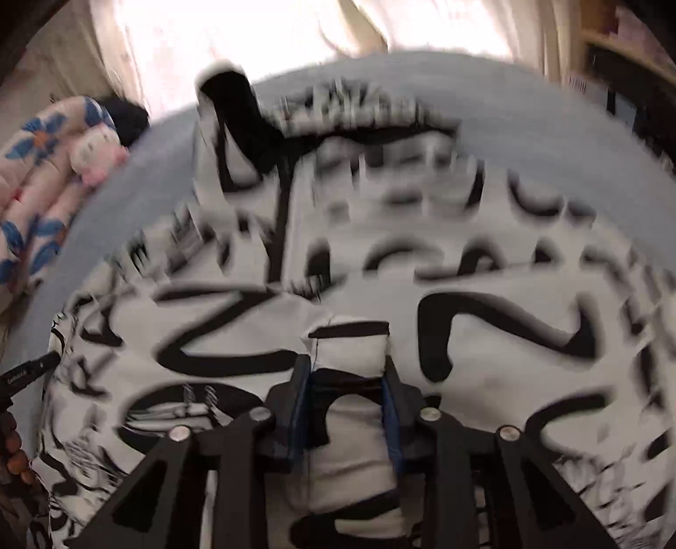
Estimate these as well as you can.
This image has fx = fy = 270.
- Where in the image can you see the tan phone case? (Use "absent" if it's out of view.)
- absent
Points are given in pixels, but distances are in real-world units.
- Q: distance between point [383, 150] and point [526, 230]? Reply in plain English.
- The distance is about 131mm.
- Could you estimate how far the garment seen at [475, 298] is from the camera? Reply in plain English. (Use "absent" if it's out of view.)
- About 132mm.
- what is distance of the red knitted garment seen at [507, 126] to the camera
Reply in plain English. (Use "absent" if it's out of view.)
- absent
